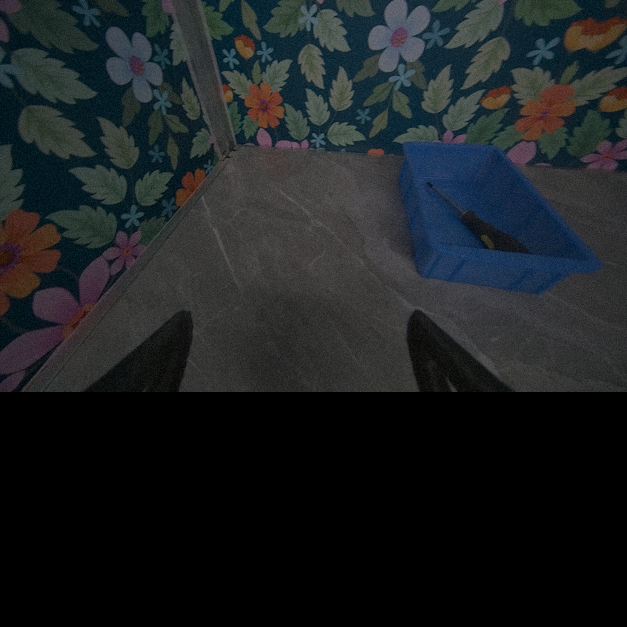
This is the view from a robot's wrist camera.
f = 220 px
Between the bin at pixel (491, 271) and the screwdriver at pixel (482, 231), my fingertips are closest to the bin.
